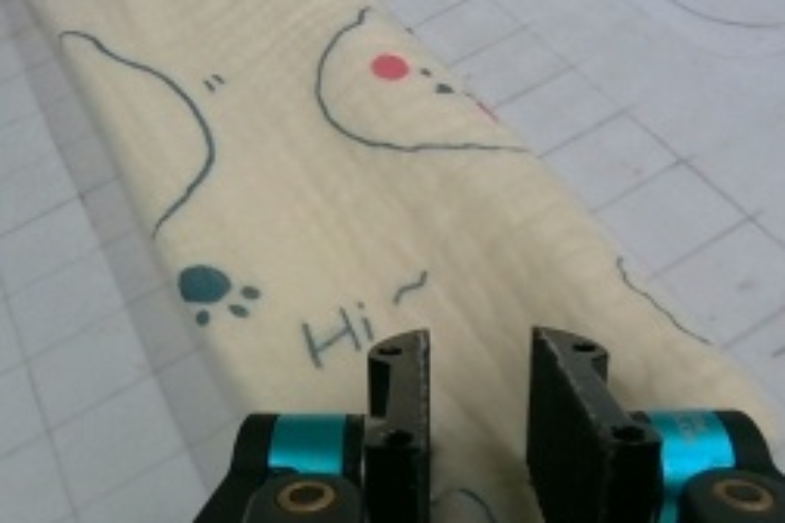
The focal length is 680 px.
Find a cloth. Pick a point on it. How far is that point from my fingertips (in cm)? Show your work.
Where the fingertips would meet: at (463, 403), depth ≈ 11.2 cm
Cloth: at (359, 216), depth ≈ 13.5 cm
Ahead = object depth - fingertip depth = 13.5 - 11.2 = 2.3 cm
Right of the fingertips ≈ -1.9 cm
Down from the fingertips ≈ -3.6 cm
Distance = √(ahead² + right² + down²) = √(2.3² + (-1.9)² + (-3.6)²) = 4.7 cm
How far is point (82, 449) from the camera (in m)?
0.131
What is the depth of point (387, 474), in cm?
7.3
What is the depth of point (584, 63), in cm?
16.3
